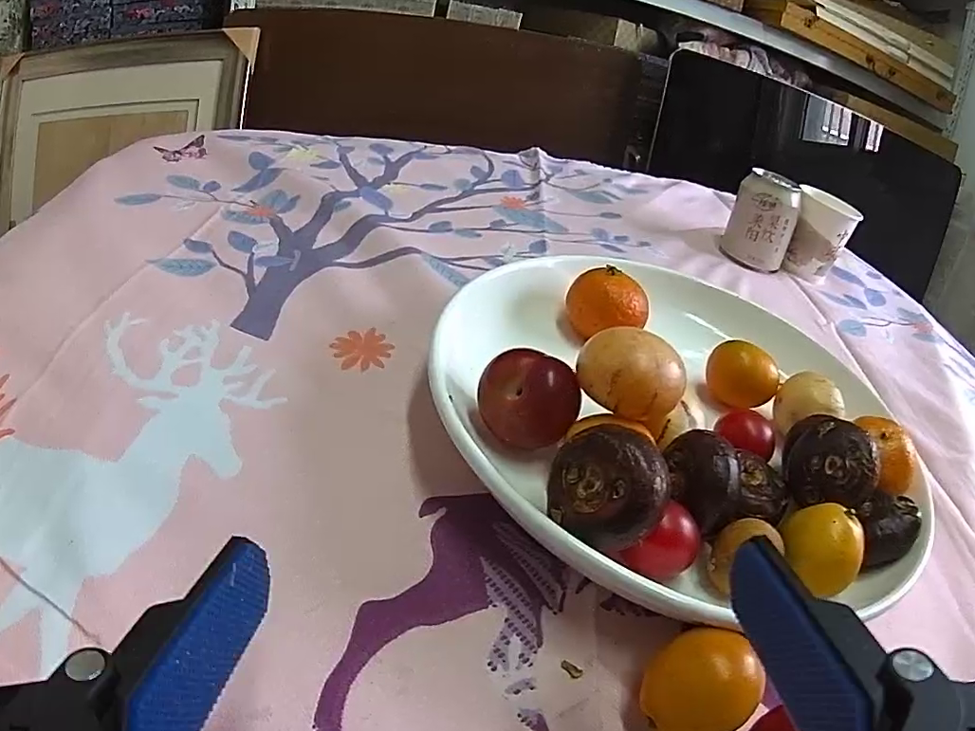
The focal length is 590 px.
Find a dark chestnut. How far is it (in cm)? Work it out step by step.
Location: (609, 480)
Opposite edges: (583, 540), (633, 430)
Size in the image = √((633 - 583)² + (540 - 430)²) = 121 px
True size ≈ 3.7 cm
Depth = focal length · true size / size in the image = 590 · 3.7 / 121 = 18.0 cm
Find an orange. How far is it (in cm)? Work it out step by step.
Location: (603, 296)
Opposite edges: (566, 309), (644, 292)
Size in the image = √((644 - 566)² + (309 - 292)²) = 80 px
True size ≈ 4.4 cm
Depth = focal length · true size / size in the image = 590 · 4.4 / 80 = 32.5 cm
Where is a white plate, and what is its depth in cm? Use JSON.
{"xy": [514, 304], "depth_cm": 30.7}
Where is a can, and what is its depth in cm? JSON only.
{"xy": [767, 206], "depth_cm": 48.3}
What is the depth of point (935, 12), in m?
1.100
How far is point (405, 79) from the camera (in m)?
1.073
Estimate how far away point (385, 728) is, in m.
0.143
